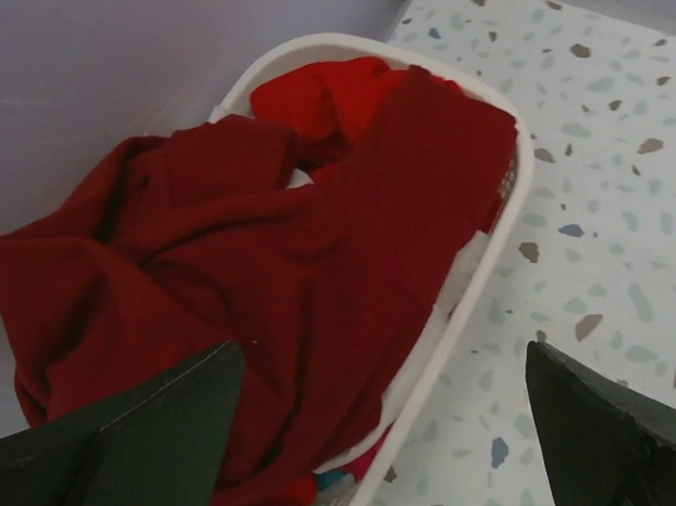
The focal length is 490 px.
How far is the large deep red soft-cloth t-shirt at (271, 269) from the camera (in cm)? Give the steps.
Physical size: about 20.6 cm
Edge pixels: (89, 174), (412, 344)
Size in pixels = sqrt((412 - 89)^2 + (344 - 174)^2) = 365 px
Distance = focal length * physical size / size in pixels = 490 * 20.6 / 365 = 27.7 cm
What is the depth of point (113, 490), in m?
0.082
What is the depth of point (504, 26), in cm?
46.7
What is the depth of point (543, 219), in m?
0.405
